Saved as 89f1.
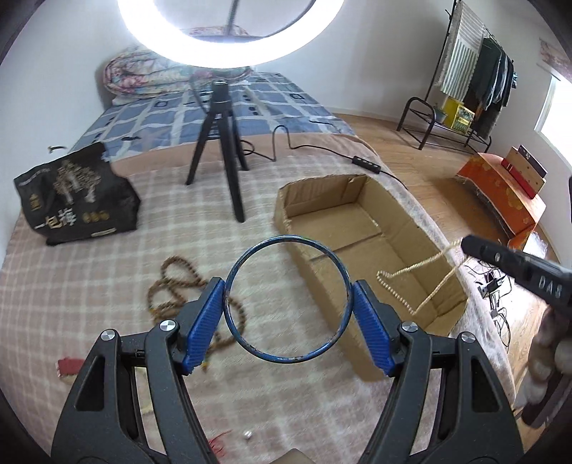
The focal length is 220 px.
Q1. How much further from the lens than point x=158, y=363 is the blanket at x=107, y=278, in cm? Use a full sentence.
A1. Seen from the camera, the blanket at x=107, y=278 lies further off than point x=158, y=363 by about 17.1 centimeters.

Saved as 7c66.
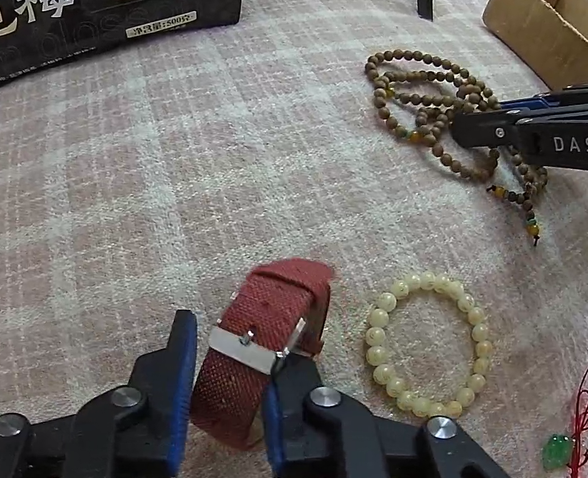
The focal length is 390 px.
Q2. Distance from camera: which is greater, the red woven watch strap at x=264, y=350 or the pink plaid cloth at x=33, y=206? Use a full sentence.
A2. Out of the red woven watch strap at x=264, y=350 and the pink plaid cloth at x=33, y=206, the one further from the camera is the pink plaid cloth.

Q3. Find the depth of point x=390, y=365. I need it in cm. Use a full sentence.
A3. The scene depth at point x=390, y=365 is 14.0 centimeters.

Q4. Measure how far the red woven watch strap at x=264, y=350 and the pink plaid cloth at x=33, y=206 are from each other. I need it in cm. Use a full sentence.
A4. In the real scene, the red woven watch strap at x=264, y=350 and the pink plaid cloth at x=33, y=206 are separated by 13.6 centimeters, point to point.

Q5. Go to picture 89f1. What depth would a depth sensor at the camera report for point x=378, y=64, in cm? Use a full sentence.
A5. The scene depth at point x=378, y=64 is 134.5 centimeters.

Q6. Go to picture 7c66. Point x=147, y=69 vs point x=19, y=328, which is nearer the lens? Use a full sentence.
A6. Looking at point x=147, y=69 and point x=19, y=328, the camera sits closer to point x=19, y=328.

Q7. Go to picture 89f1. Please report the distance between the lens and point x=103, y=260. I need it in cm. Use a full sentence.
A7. The distance from the camera to point x=103, y=260 is 23.7 centimeters.

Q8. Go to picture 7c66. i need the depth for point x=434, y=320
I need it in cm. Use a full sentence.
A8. Point x=434, y=320 has a depth from the camera of 15.5 centimeters.

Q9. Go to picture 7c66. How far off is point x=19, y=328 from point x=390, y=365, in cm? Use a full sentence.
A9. The vector from point x=390, y=365 to point x=19, y=328 has a length of 14.9 centimeters.

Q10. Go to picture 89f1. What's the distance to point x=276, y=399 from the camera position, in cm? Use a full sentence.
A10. Point x=276, y=399 appears at a camera distance of 17.2 centimeters.

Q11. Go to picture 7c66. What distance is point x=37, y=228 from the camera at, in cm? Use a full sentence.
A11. In camera coordinates, point x=37, y=228 has a depth of 14.6 centimeters.

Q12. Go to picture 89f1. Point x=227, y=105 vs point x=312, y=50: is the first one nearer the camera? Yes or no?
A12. Yes

